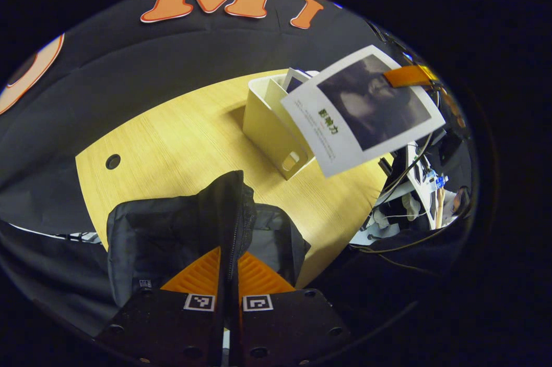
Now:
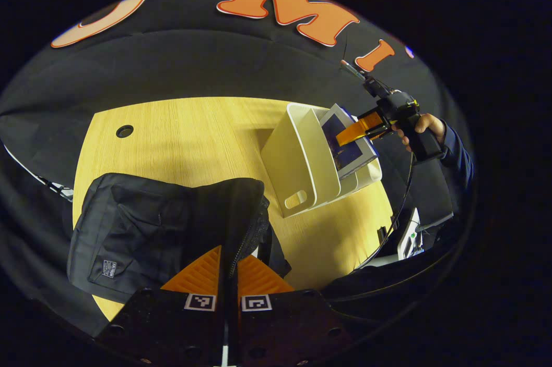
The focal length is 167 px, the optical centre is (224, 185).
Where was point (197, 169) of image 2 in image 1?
[196, 169]
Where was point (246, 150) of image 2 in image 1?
[230, 134]
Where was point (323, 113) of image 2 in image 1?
[282, 79]
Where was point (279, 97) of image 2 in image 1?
[237, 74]
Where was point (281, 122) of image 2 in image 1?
[249, 98]
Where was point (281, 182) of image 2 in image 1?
[272, 151]
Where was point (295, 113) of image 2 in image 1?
[258, 87]
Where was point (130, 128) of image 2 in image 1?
[116, 157]
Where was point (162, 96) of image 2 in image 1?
[129, 115]
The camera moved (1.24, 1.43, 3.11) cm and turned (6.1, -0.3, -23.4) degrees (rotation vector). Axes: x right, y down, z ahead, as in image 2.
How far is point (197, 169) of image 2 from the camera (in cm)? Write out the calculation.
Same point in image 1: (196, 169)
Lens distortion: small
Corrected for the turn = (196, 169) rotated by (-6.1, 0.3, 23.4) degrees = (202, 177)
Parallax in y = 177 − 169 = 8 px, too small to triangulate
Depth ≈ 41.8 cm
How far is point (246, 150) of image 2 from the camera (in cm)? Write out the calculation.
Same point in image 1: (230, 134)
Lens distortion: too large to triangulate
Depth ≈ 47.4 cm
